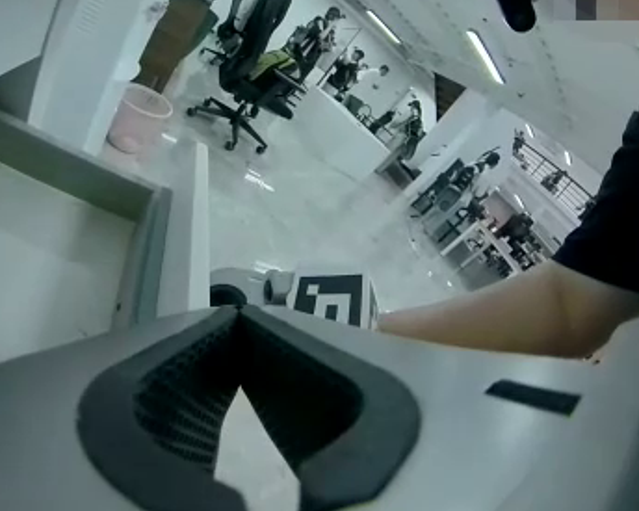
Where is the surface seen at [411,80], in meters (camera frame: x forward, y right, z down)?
(5.174, 2.090, -3.421)

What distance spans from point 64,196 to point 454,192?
201.67 inches

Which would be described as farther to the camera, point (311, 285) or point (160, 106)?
point (160, 106)

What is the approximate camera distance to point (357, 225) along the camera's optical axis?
267.2cm

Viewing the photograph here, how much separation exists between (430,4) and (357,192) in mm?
3683

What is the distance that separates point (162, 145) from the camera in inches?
51.33

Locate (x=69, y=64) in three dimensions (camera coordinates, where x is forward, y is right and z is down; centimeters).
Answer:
(43.2, -64.8, -48.0)

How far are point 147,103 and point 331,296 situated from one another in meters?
1.384

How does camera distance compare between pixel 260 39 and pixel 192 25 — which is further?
pixel 260 39

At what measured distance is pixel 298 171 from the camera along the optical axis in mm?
2524

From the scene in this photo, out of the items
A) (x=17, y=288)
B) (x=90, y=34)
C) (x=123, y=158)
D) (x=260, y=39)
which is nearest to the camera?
(x=17, y=288)

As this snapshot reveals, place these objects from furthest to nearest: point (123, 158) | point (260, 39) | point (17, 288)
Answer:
point (260, 39)
point (123, 158)
point (17, 288)

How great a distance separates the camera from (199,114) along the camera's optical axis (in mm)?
1857

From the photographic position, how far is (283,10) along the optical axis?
4.458 feet

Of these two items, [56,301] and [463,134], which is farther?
[463,134]

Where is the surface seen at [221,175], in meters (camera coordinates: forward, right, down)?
(1.581, -0.579, -0.470)

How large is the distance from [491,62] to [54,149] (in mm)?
5759

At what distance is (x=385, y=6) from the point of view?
4.346 m

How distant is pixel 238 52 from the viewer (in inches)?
60.17

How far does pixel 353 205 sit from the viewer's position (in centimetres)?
299.9

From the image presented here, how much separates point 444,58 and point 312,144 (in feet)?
12.839

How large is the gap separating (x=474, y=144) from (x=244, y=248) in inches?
208.75

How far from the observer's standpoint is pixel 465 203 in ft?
15.285
